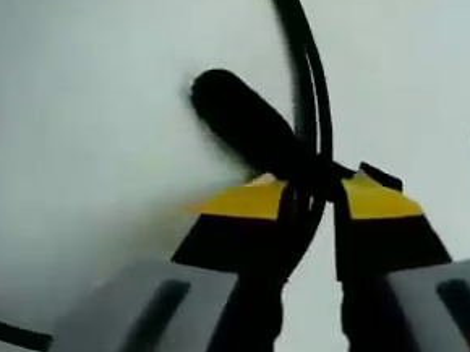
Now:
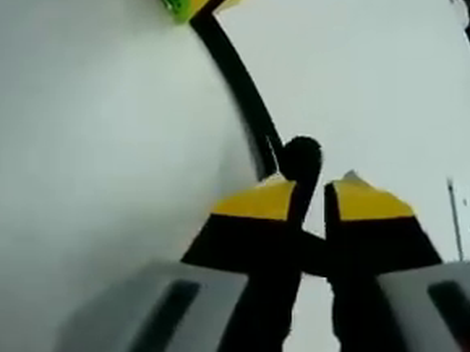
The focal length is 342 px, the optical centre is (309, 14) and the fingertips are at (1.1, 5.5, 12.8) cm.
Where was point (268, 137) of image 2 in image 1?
[307, 54]
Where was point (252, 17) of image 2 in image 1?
out of view
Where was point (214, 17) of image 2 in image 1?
out of view
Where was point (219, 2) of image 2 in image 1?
out of view
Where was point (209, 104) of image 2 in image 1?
[249, 14]
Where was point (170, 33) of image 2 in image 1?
out of view
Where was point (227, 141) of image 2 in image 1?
[265, 53]
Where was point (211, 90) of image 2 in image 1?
out of view
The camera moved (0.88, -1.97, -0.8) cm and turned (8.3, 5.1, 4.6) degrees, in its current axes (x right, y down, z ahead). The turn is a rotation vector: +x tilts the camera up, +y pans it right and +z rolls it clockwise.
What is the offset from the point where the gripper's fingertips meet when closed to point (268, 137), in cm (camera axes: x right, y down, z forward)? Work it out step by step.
In image 1: (307, 54)
Lens distortion: too large to triangulate
Depth by eye ≈ 16.1 cm
Right of the camera ≈ -2.0 cm
Down from the camera ≈ 6.1 cm
From the fingertips = (right, down, depth) - fingertips = (-2.0, 6.1, 16.1) - (1.1, 5.5, 12.8) = (-3.1, 0.6, 3.3) cm
Would closing now pinch that exact spot? no
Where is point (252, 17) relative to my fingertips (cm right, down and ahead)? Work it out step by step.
In image 1: out of view, so can't triangulate
Depth by eye ≈ 21.2 cm
Right of the camera = (x - centre x) · depth / focal length = (252 - 309) · 21.2 / 342 = -3.5 cm
Down from the camera = (y - centre y) · depth / focal length = (17 - 14) · 21.2 / 342 = 0.2 cm
From the fingertips = (right, down, depth) - fingertips = (-3.5, 0.2, 21.2) - (1.1, 5.5, 12.8) = (-4.6, -5.3, 8.4) cm
Would closing now pinch that exact spot? no
